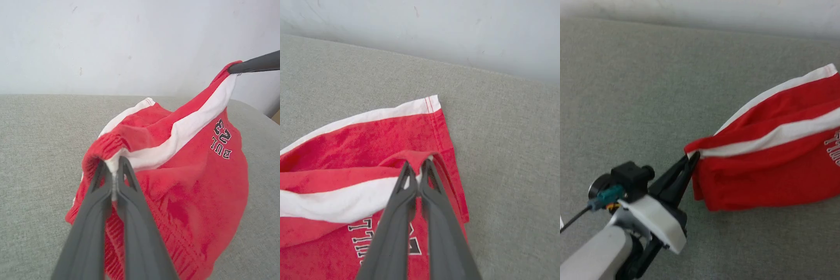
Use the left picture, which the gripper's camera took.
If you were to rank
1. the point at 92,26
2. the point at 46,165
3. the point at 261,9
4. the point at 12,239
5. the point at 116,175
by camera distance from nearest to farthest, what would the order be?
the point at 116,175 < the point at 12,239 < the point at 46,165 < the point at 92,26 < the point at 261,9

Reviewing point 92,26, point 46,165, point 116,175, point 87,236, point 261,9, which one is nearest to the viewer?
point 87,236

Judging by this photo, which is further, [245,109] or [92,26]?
[245,109]

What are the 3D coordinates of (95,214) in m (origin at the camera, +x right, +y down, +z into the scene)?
(-0.016, 0.027, 0.067)

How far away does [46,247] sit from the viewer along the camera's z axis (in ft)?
0.476

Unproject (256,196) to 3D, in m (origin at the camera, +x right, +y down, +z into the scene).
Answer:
(0.170, 0.084, 0.287)

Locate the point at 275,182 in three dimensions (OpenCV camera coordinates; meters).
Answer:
(0.228, 0.072, 0.334)

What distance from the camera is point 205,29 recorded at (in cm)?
53.9

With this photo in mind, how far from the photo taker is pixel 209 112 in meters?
0.265

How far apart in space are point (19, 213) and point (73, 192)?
2.10 inches

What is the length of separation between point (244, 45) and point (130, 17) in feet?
1.360

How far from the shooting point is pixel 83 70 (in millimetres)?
467

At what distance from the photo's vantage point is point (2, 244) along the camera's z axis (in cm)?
13.5

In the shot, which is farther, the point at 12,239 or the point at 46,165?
the point at 46,165

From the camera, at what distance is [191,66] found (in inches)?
24.02

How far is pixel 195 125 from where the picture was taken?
0.766ft

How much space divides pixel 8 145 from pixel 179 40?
0.495m

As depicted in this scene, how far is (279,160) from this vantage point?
0.401 metres

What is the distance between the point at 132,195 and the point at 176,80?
597 mm

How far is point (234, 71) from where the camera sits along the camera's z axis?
294 millimetres

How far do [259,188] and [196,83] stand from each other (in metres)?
0.456

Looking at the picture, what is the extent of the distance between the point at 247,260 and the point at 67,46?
1.586 feet

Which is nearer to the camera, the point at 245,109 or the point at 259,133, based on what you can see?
the point at 259,133
